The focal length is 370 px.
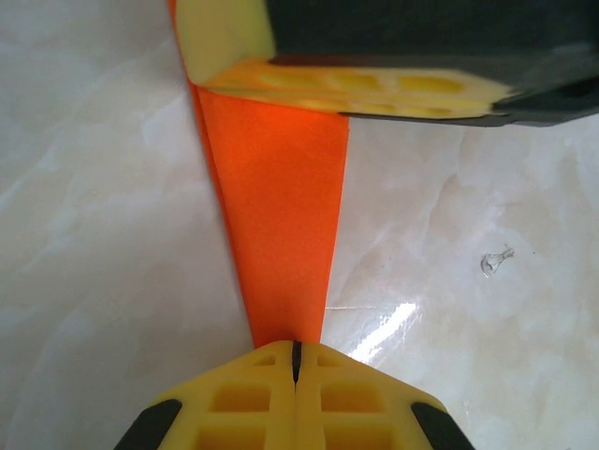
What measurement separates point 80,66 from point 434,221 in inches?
4.05

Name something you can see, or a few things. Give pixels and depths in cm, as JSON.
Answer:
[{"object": "narrow tapering strip", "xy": [281, 207], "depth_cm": 9.6}]

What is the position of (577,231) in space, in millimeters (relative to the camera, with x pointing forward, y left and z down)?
(130, -101, 1)

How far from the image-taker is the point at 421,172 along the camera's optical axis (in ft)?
0.37

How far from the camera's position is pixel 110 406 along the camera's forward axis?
0.272 ft

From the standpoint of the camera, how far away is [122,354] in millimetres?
84

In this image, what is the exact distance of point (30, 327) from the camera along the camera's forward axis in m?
0.08

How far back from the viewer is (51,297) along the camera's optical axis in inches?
3.17

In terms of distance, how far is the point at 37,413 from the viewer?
0.258 ft

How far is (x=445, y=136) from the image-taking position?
0.377 ft

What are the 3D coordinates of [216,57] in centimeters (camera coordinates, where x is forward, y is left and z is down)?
(6.1, 1.3, -2.8)

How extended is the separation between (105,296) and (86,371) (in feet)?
0.06

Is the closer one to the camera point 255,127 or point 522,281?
point 255,127

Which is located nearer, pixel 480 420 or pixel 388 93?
pixel 388 93

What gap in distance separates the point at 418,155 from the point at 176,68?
0.07m

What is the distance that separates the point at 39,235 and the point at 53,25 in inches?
1.90

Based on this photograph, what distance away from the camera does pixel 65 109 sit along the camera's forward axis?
8.3 cm

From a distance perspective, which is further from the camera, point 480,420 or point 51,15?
point 480,420
